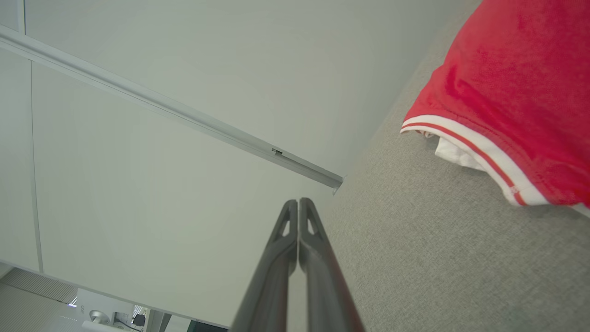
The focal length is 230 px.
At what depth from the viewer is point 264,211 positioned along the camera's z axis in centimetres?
86.5

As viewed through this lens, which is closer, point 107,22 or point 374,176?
point 374,176

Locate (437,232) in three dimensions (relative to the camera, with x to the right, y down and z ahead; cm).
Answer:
(12.8, 4.3, 20.0)

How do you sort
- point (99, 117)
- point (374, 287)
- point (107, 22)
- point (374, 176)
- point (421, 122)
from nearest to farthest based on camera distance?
point (421, 122), point (374, 287), point (374, 176), point (107, 22), point (99, 117)

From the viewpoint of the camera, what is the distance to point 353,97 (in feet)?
2.184

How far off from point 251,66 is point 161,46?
249 mm

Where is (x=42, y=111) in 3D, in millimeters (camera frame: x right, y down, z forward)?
(-798, -231, 686)

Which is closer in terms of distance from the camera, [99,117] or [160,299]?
[99,117]

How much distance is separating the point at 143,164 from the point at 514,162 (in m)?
0.916

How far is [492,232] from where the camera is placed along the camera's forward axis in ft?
0.523

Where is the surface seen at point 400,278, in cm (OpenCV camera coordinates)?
(10.2, 9.1, 21.6)

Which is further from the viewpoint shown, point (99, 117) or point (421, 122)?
point (99, 117)

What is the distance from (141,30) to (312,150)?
1.885 ft

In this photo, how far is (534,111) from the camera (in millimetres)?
131

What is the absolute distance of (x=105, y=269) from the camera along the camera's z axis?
999 mm

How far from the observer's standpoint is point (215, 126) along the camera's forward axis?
714mm

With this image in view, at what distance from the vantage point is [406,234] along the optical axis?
231 millimetres

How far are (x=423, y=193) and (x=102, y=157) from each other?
0.951m

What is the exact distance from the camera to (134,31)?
589mm

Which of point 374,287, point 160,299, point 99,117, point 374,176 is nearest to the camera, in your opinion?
point 374,287

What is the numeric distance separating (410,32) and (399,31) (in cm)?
2.9

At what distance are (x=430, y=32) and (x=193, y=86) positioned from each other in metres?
0.666

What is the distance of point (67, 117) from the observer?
697mm
